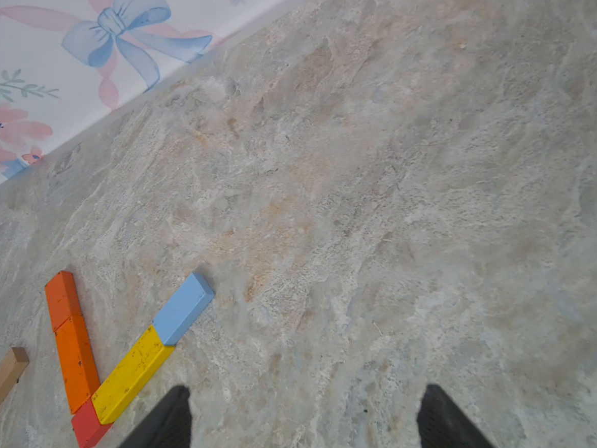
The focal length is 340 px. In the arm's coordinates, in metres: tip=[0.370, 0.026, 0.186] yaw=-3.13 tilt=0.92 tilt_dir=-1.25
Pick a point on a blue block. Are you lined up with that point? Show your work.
Blue block: pixel (193, 297)
Where the gripper would land if it went straight down: (401, 380)
Error right in the image ≈ -0.183 m
Error up in the image ≈ 0.063 m
Image right, in the arm's axes = (cos(yaw), sin(yaw)) = (cos(-3.13), sin(-3.13)) = (-1.000, -0.012)
Image up, in the arm's axes = (-sin(yaw), cos(yaw)) = (0.012, -1.000)
Move = error right × image right + error up × image up = -0.183 × (-1.000, -0.012) + 0.063 × (0.012, -1.000) = (0.184, -0.061) m
Target = tip + move = (0.370, 0.026) + (0.184, -0.061) = (0.554, -0.035) m
Distance to move = √(0.184² + (-0.061)²) = 0.194 m
Lined up (within 0.02 m)? 0.194 ≥ 0.02, so no
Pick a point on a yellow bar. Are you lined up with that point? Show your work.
Yellow bar: pixel (148, 352)
Where the gripper would land if it went straight down: (401, 380)
Error right in the image ≈ -0.228 m
Error up in the image ≈ 0.018 m
Image right, in the arm's axes = (cos(yaw), sin(yaw)) = (cos(-3.13), sin(-3.13)) = (-1.000, -0.012)
Image up, in the arm's axes = (-sin(yaw), cos(yaw)) = (0.012, -1.000)
Move = error right × image right + error up × image up = -0.228 × (-1.000, -0.012) + 0.018 × (0.012, -1.000) = (0.228, -0.015) m
Target = tip + move = (0.370, 0.026) + (0.228, -0.015) = (0.598, 0.011) m
Distance to move = √(0.228² + (-0.015)²) = 0.228 m
Lined up (within 0.02 m)? 0.228 ≥ 0.02, so no
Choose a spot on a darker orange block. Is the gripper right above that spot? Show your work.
Darker orange block: pixel (81, 378)
Where the gripper would land if it went straight down: (401, 380)
Error right in the image ≈ -0.312 m
Error up in the image ≈ -0.005 m
Image right, in the arm's axes = (cos(yaw), sin(yaw)) = (cos(-3.13), sin(-3.13)) = (-1.000, -0.012)
Image up, in the arm's axes = (-sin(yaw), cos(yaw)) = (0.012, -1.000)
Move = error right × image right + error up × image up = -0.312 × (-1.000, -0.012) + (-0.005) × (0.012, -1.000) = (0.312, 0.009) m
Target = tip + move = (0.370, 0.026) + (0.312, 0.009) = (0.682, 0.035) m
Distance to move = √(0.312² + 0.009²) = 0.312 m
Lined up (within 0.02 m)? 0.312 ≥ 0.02, so no
